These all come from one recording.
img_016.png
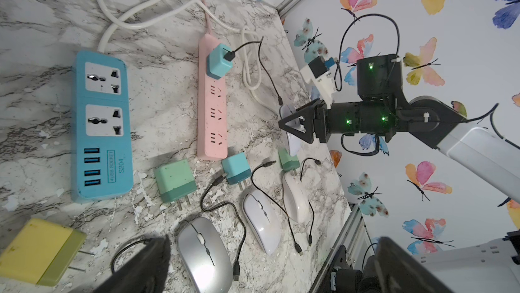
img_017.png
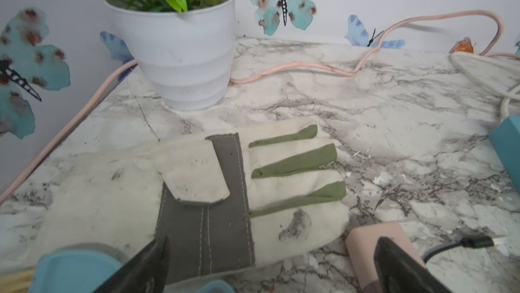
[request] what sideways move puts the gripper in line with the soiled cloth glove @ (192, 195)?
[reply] It comes to 6.6 centimeters left.
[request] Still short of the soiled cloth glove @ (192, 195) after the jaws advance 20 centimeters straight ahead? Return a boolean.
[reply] False
